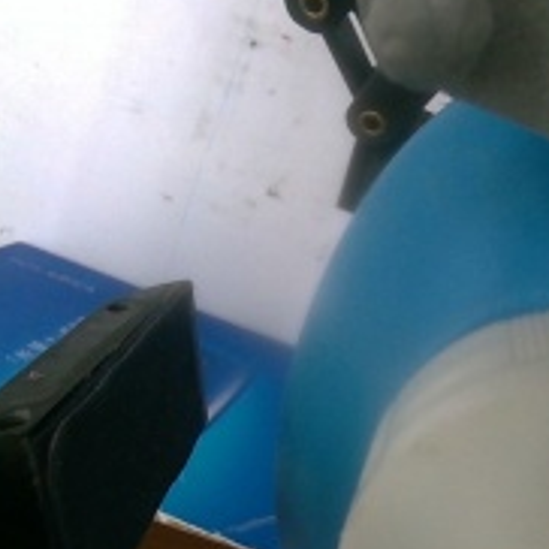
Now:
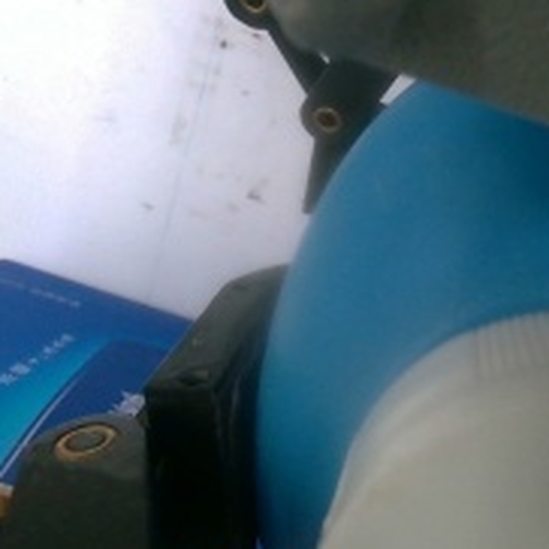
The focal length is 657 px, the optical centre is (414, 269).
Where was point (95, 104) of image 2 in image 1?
[122, 94]
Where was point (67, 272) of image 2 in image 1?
[82, 259]
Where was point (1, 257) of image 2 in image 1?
[18, 240]
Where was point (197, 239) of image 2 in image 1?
[213, 233]
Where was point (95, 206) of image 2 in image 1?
[115, 195]
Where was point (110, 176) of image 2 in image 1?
[132, 166]
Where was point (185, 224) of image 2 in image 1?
[203, 217]
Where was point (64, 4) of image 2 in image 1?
out of view
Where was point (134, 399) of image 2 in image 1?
hidden
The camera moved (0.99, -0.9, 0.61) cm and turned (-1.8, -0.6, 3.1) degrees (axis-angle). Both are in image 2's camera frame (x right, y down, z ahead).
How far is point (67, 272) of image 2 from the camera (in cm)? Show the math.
Same point in image 1: (82, 259)
Lens distortion: small
Without the rotation = (82, 259) rotated by (1.8, 0.6, -3.1) degrees = (90, 256)
Disparity in x = 90 - 67 = 23 px
Pixels from centre = 90 - 414 = -324 px
Depth = (focal length × move right - pixels from centre × move ahead) / disparity = (657 × 0.99 - (-324) × 0.61) / 23 = (650.43 - (-197.64)) / 23 = 848.07 / 23 = 36.9 cm
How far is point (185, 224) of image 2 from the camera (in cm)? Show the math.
Same point in image 1: (203, 217)
Lens distortion: small
Without the rotation = (203, 217) rotated by (1.8, 0.6, -3.1) degrees = (207, 208)
Disparity in x = 207 - 185 = 22 px
Pixels from centre = 207 - 414 = -207 px
Depth = (focal length × move right - pixels from centre × move ahead) / disparity = (657 × 0.99 - (-207) × 0.61) / 22 = (650.43 - (-126.27)) / 22 = 776.7 / 22 = 35.3 cm
